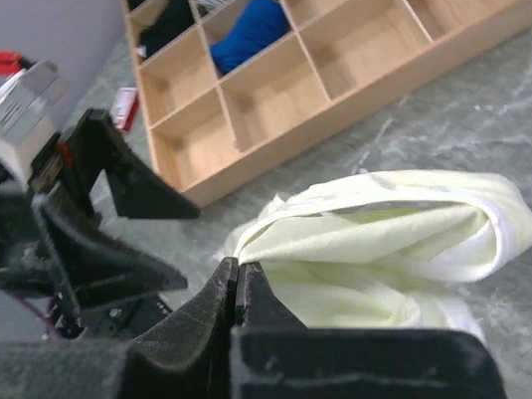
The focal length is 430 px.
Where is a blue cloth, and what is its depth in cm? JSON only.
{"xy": [260, 29], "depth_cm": 51.6}
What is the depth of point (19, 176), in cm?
27.9
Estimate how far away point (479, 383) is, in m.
0.032
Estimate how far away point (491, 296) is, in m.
0.361
